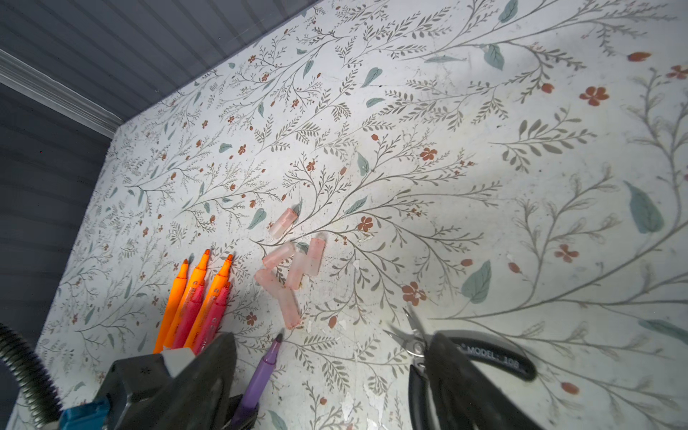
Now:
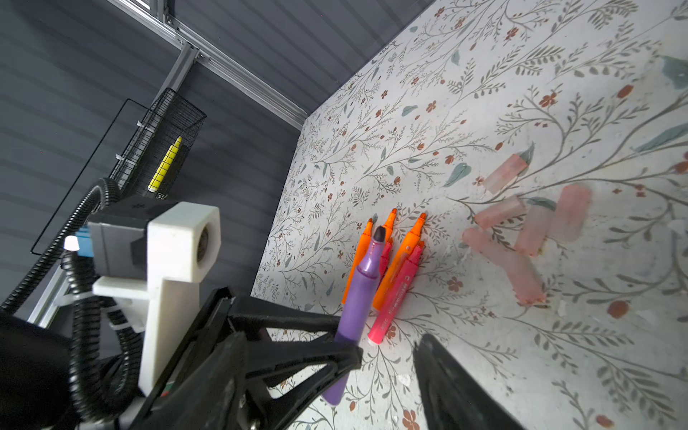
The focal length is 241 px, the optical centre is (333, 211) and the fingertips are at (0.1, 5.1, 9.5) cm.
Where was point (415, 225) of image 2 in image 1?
[223, 266]
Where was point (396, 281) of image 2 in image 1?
[205, 324]
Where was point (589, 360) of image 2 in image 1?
[319, 361]
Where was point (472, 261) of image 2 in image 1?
[263, 297]
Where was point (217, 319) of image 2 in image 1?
out of view
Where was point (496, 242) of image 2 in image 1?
[276, 280]
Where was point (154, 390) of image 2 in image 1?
out of view
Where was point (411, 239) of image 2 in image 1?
[218, 282]
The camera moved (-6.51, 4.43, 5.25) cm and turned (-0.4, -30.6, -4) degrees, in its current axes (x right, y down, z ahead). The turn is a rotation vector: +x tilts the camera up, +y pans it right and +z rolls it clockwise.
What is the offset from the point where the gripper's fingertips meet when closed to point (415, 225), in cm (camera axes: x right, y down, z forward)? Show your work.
Match in image 1: (223, 266)
Lens distortion: small
Without the rotation = (223, 266) rotated by (0.4, 30.6, 4) degrees = (355, 257)
Parallax in x = 355 - 415 = -60 px
Pixels from centre = 355 - 333 = 22 px
Depth = (focal length * move right - pixels from centre * move ahead) / parallax = (241 * (-6.51) - 22 * 5.25) / (-60) = (-1568.91 - 115.5) / (-60) = -1684.41 / (-60) = 28.1 cm
Right of the camera = (x - centre x) * depth / focal length = (415 - 333) * 28.1 / 241 = 9.6 cm
Down from the camera = (y - centre y) * depth / focal length = (225 - 211) * 28.1 / 241 = 1.6 cm
From the fingertips = (right, down, depth) - fingertips = (9.6, 1.6, 28.1) - (0.1, 5.1, 9.5) = (9.5, -3.5, 18.6) cm
If I closed now, would that point be between the fingertips? no
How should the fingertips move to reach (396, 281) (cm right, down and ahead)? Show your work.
Match in image 1: (205, 324)
Lens distortion: small
Without the rotation = (205, 324) rotated by (0.4, 30.6, 4) degrees = (338, 304)
Parallax in x = 338 - 396 = -58 px
Pixels from centre = 338 - 333 = 5 px
Depth = (focal length * move right - pixels from centre * move ahead) / parallax = (241 * (-6.51) - 5 * 5.25) / (-58) = (-1568.91 - 26.25) / (-58) = -1595.16 / (-58) = 27.5 cm
Right of the camera ~ 7.3 cm
Down from the camera ~ 7.5 cm
From the fingertips = (right, down, depth) - fingertips = (7.3, 7.5, 27.5) - (0.1, 5.1, 9.5) = (7.2, 2.4, 18.0) cm
If I closed now, would that point be between the fingertips? no
